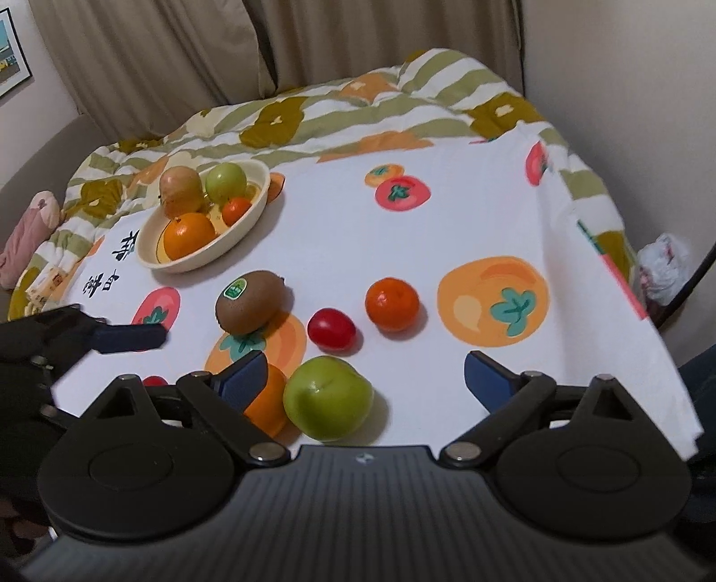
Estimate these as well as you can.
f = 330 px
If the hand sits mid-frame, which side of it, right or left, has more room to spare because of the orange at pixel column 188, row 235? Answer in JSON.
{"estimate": "right"}
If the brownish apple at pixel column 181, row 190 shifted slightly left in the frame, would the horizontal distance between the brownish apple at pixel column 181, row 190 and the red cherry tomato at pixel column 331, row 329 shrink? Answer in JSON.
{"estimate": "no"}
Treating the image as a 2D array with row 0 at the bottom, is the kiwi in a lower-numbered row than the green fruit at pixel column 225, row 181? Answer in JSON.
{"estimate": "yes"}
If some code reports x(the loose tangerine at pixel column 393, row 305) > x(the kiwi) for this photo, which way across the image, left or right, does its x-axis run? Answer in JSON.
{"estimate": "right"}
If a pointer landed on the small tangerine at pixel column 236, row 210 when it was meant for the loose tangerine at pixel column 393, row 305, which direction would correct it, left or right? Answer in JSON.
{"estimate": "right"}
